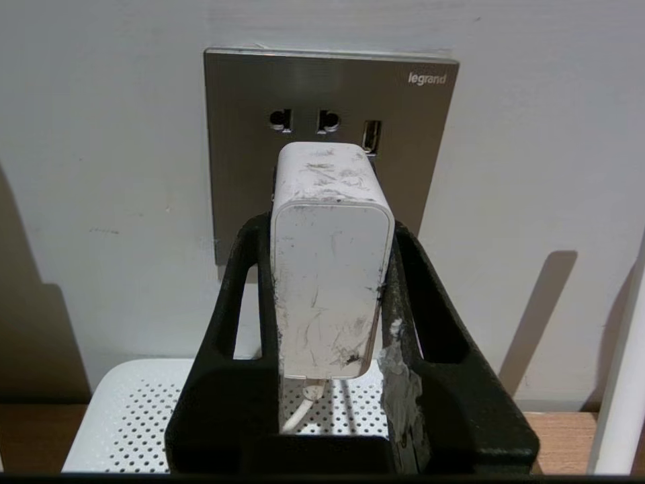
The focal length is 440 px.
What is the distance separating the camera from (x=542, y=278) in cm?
22.9

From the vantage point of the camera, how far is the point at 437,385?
0.271 ft

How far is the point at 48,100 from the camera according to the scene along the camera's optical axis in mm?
163

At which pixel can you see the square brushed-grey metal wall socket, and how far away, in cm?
[326,94], 16.2 cm

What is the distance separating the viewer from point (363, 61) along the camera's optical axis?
15.8 centimetres

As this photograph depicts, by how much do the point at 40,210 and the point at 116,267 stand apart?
0.136 feet

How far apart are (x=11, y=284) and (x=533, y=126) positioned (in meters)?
0.247

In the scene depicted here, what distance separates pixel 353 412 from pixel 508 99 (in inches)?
6.00

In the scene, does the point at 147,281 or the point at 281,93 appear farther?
the point at 147,281

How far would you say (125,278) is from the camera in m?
0.206

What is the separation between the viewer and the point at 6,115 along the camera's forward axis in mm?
163

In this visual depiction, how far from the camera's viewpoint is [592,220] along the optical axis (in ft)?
0.700

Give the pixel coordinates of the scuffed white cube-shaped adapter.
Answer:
(330, 269)

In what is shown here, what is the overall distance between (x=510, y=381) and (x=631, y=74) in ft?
0.555

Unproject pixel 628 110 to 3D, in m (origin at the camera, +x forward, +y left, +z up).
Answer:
(0.189, -0.123, 0.053)

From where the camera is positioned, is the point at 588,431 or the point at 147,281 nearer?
the point at 147,281

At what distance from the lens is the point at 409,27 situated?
16.6cm

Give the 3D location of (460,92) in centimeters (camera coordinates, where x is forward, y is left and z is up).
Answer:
(18.0, -5.4, 5.9)

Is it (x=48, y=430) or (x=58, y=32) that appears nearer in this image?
(x=58, y=32)

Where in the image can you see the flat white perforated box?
(138, 416)
